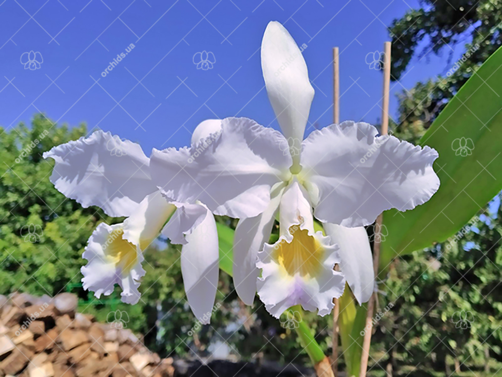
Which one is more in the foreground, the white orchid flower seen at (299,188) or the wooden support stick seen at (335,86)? The white orchid flower.
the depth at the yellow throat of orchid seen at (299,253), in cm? 23.3 cm.
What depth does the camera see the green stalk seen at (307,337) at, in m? 0.268 m.
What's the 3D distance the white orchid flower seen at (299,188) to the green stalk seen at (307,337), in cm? 9.7 cm.
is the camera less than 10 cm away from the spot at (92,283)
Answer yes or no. No.
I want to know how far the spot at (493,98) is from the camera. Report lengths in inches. 10.4 in.
